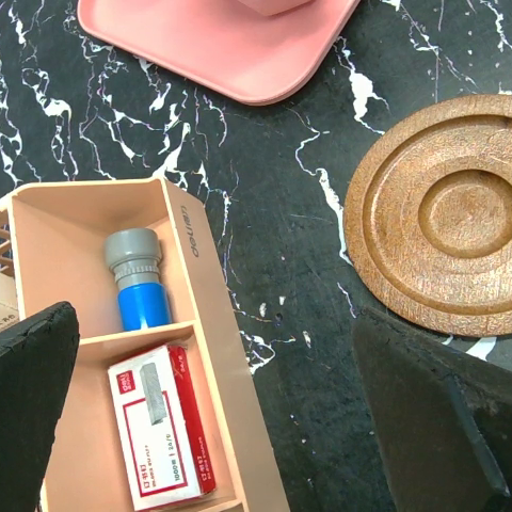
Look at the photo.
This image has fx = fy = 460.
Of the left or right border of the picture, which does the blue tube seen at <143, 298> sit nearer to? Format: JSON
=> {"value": "left"}
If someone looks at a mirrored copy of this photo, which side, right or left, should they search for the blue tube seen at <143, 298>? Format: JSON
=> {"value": "right"}
